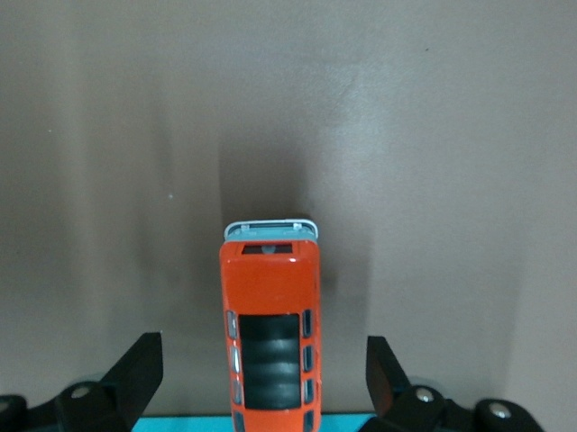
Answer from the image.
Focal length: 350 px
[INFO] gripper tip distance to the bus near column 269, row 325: 1.3 cm
